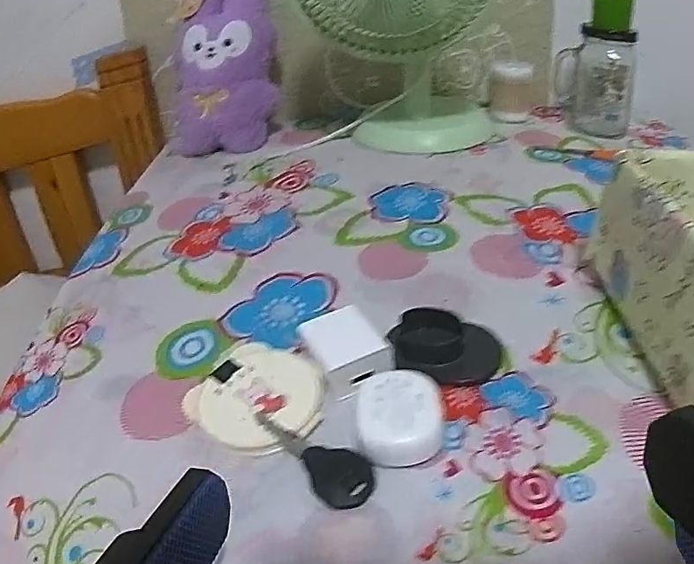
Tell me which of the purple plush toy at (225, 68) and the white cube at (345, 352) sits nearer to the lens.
The white cube, I think.
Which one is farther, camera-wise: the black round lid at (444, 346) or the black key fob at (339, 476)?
The black round lid is further away.
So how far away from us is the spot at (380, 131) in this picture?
Estimated at 604 millimetres.
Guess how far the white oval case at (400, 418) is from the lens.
Looks like 253 millimetres.
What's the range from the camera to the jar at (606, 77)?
The jar at (606, 77) sits about 556 millimetres away.
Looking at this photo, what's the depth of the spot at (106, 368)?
339 millimetres.
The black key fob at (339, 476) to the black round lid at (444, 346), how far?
Approximately 97 millimetres.
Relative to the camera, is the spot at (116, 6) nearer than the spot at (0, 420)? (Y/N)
N
